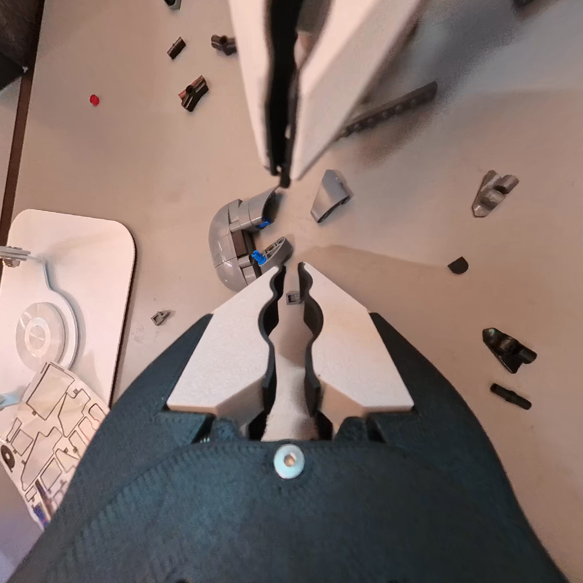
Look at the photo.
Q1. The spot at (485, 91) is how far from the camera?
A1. I'd estimate 134 mm.

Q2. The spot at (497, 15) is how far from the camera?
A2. I'd estimate 133 mm.

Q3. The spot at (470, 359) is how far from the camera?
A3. I'd estimate 133 mm.

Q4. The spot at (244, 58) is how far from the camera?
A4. I'd estimate 70 mm.

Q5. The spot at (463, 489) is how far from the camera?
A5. I'd estimate 48 mm.

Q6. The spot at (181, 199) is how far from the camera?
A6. I'd estimate 193 mm.

